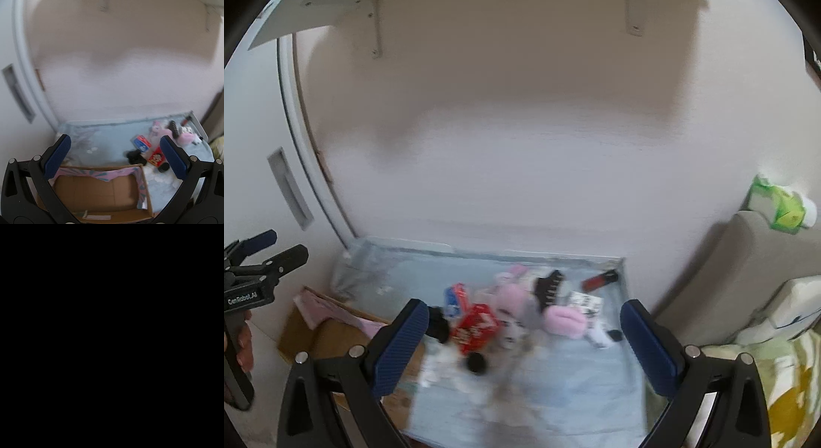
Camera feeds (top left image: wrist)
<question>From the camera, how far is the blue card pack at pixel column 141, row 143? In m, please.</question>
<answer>0.40 meters</answer>
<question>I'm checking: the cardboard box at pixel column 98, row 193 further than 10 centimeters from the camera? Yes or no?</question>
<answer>yes</answer>
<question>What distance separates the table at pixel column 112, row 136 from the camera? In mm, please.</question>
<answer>461 millimeters</answer>
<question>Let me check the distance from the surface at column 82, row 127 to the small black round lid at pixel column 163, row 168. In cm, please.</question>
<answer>40 centimeters</answer>
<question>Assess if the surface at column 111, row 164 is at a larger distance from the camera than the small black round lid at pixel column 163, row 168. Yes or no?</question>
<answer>yes</answer>
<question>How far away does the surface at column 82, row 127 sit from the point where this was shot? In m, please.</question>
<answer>0.49 meters</answer>
